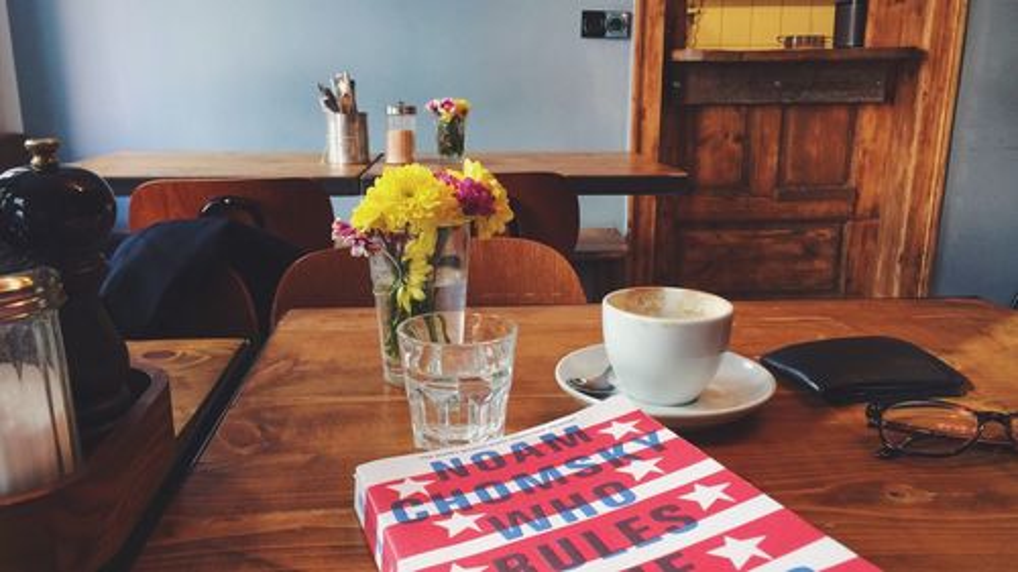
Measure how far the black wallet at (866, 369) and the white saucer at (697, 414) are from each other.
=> 173 mm
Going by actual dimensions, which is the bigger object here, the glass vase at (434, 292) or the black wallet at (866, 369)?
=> the black wallet
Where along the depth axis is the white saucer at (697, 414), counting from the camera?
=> 887 mm
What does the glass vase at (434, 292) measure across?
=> 84 mm
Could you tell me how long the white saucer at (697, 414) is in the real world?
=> 154 mm
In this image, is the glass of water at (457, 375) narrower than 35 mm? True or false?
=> false
